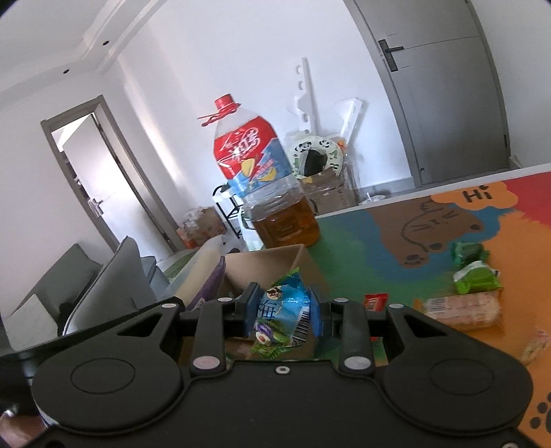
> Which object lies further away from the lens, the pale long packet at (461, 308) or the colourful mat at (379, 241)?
colourful mat
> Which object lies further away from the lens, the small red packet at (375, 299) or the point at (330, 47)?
point at (330, 47)
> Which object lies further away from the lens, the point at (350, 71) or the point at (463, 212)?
point at (350, 71)
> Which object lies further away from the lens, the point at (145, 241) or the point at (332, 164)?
point at (145, 241)
